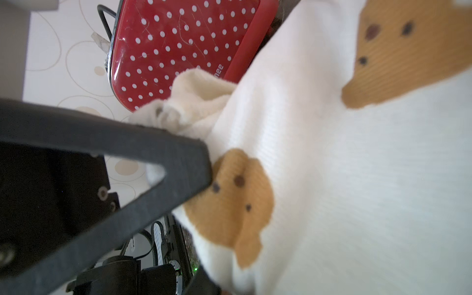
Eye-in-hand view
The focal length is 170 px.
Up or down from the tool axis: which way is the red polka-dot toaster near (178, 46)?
up
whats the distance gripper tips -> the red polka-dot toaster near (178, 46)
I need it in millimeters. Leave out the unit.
248
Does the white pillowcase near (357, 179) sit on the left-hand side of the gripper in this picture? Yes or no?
No.
